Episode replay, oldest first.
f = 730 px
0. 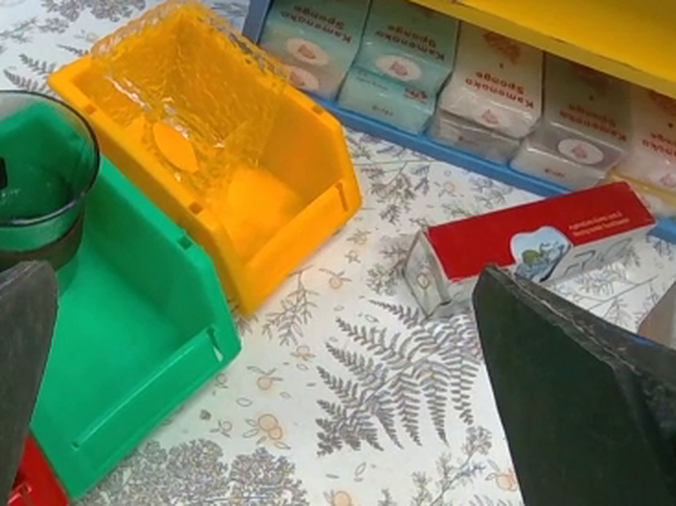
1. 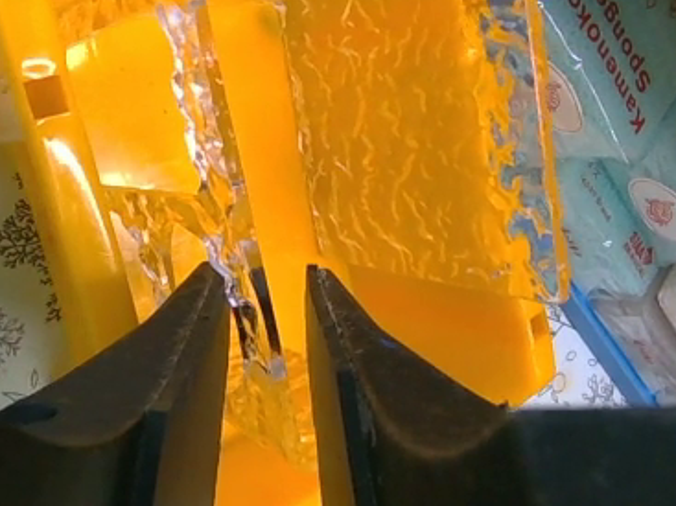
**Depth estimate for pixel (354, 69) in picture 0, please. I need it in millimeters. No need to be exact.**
approximately 536 mm

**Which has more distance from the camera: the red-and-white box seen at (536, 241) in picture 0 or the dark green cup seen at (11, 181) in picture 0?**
the red-and-white box

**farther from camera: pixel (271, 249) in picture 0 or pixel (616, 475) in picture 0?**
pixel (271, 249) in picture 0

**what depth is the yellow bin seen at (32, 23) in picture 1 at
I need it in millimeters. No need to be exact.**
approximately 120 mm

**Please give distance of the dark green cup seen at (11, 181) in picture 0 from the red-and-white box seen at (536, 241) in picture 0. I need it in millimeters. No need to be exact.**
approximately 338 mm

